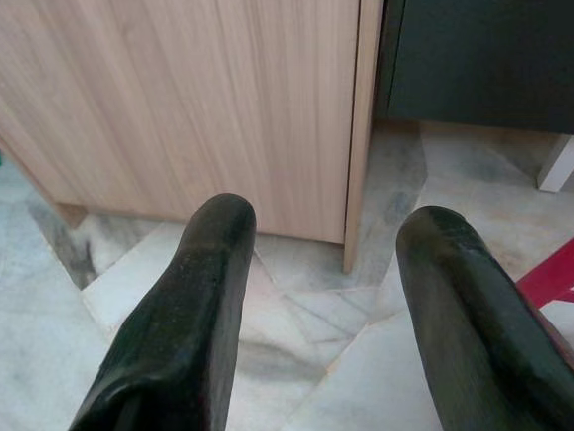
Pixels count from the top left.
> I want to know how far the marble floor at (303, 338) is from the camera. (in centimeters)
64.6 centimeters
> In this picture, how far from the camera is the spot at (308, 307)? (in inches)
26.7 inches
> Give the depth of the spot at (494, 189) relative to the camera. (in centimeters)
81.1 centimeters
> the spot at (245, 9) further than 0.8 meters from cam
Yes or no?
no
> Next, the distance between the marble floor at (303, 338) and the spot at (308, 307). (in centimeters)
5.6 centimeters
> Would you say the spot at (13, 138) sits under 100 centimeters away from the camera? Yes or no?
yes
